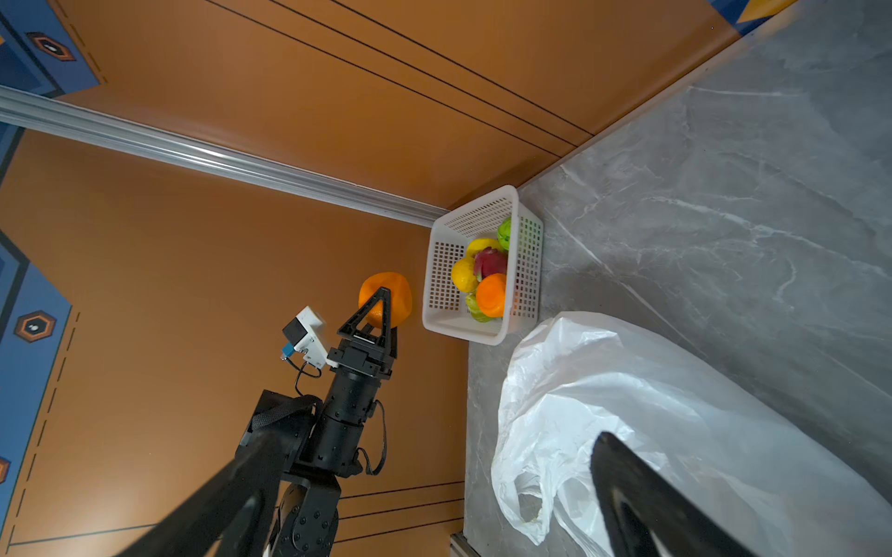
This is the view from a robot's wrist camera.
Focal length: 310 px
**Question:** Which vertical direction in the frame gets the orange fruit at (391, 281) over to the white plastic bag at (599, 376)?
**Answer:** Down

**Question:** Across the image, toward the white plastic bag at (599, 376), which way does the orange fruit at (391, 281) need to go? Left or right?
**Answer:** Right

